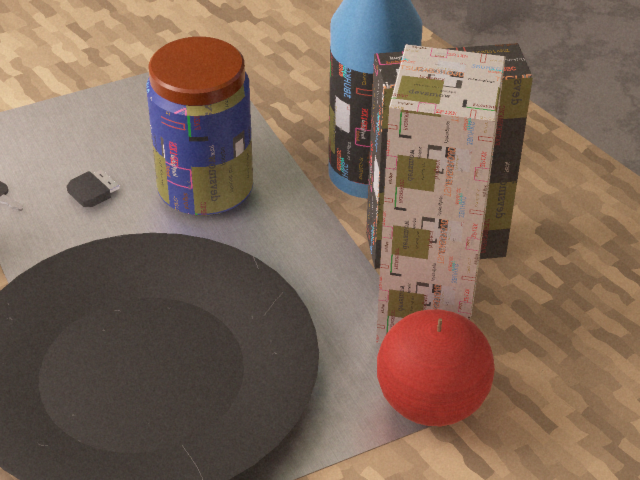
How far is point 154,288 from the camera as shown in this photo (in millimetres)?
939

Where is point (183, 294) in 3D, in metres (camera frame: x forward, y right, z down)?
(0.936, -0.100, 0.040)

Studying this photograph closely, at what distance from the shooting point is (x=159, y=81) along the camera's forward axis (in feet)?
3.049

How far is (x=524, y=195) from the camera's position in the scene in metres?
1.029

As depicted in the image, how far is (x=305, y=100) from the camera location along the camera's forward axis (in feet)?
3.670

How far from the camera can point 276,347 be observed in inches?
35.07

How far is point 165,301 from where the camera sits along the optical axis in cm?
93.3

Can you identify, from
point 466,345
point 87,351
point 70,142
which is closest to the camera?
point 466,345

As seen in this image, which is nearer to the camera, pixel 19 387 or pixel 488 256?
pixel 19 387

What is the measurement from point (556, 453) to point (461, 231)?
16.1cm

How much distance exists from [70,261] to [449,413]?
12.18 inches

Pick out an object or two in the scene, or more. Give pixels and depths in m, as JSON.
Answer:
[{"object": "plate", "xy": [150, 361], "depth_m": 0.891}, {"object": "plug", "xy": [92, 188], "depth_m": 1.016}]

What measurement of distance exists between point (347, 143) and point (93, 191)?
0.673 feet

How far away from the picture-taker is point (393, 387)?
0.824 metres

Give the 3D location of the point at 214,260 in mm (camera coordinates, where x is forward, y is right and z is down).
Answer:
(947, -78, 15)

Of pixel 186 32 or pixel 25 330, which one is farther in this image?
pixel 186 32

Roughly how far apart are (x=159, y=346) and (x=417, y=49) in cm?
27.8

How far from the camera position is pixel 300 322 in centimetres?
89.9
